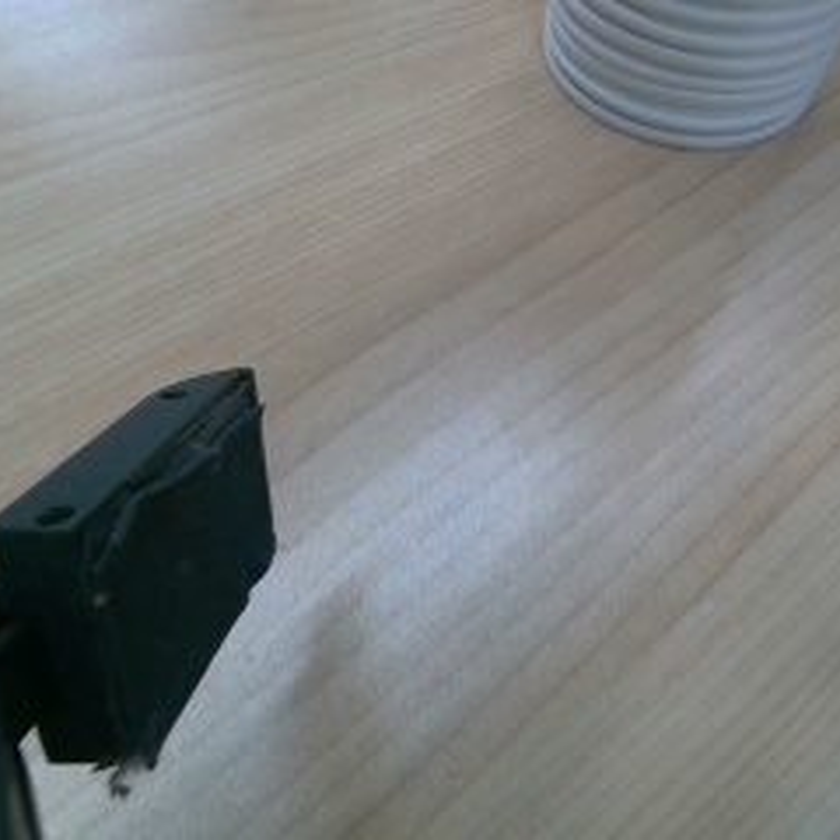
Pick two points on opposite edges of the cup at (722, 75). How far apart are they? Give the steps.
Actual size ≈ 6.4 cm
Edges: (554, 75), (824, 75)
Apparent size = 824 - 554 = 270 px
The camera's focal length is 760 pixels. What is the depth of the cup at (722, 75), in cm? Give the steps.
Distance = focal length * actual size / apparent size = 760 * 6.4 / 270 = 18.0 cm
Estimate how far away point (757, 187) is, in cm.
17.8
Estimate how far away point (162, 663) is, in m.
0.076
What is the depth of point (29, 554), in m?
0.065
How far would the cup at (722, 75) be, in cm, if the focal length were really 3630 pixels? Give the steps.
Distance = focal length * actual size / apparent size = 3630 * 6.4 / 270 = 86.0 cm
